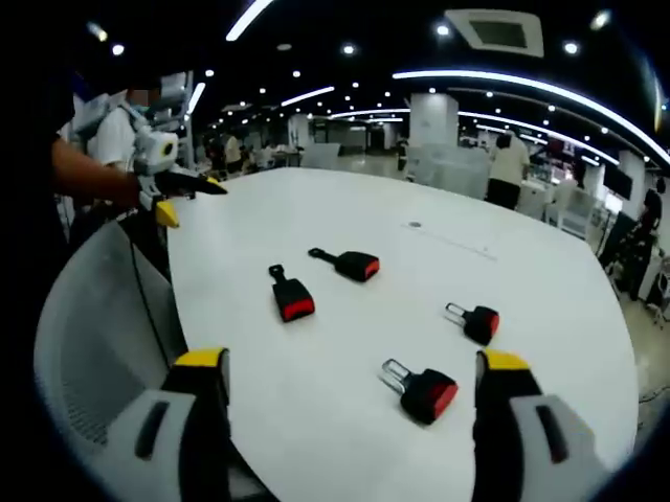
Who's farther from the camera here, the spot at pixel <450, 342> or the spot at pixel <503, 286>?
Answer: spot at pixel <503, 286>
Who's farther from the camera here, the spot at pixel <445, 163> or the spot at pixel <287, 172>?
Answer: spot at pixel <287, 172>
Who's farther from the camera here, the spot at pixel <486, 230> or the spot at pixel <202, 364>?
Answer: spot at pixel <486, 230>
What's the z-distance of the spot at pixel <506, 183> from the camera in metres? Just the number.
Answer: 2.07
